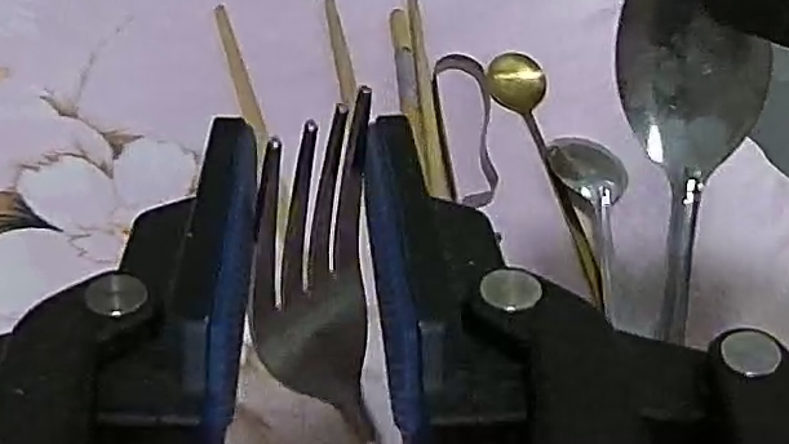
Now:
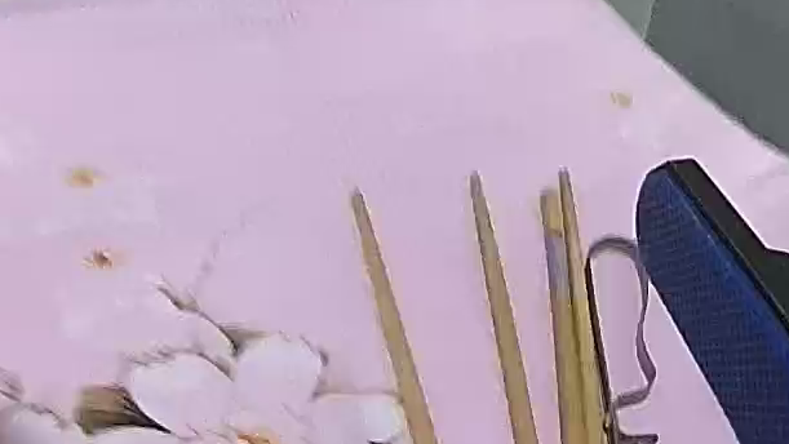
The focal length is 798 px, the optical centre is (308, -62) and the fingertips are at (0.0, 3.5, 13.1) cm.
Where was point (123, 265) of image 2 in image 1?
[8, 77]
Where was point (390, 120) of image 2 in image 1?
out of view
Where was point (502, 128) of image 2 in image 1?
out of view
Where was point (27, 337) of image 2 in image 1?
out of view
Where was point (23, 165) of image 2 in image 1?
out of view
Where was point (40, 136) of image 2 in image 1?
out of view
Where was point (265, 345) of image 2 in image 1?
[141, 147]
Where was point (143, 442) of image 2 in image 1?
[37, 241]
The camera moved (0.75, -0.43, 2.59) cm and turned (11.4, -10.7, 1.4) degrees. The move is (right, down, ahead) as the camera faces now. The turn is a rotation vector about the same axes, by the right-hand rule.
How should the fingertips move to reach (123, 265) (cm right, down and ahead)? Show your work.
Same point in image 1: (8, 77)
Lens distortion: too large to triangulate
Estimated depth ~ 28.2 cm
Right of the camera ~ -7.1 cm
Down from the camera ~ 12.6 cm
Offset = (right, down, depth) - fingertips = (-7.1, 12.6, 28.2) - (0.0, 3.5, 13.1) = (-7.1, 9.1, 15.1) cm
Between the fingers? no
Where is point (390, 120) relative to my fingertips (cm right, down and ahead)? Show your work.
Same point in image 1: out of view, so can't triangulate
Estimated depth ~ 37.3 cm
Right of the camera ~ 3.9 cm
Down from the camera ~ 8.7 cm
Offset = (right, down, depth) - fingertips = (3.9, 8.7, 37.3) - (0.0, 3.5, 13.1) = (3.9, 5.2, 24.2) cm
Between the fingers? no
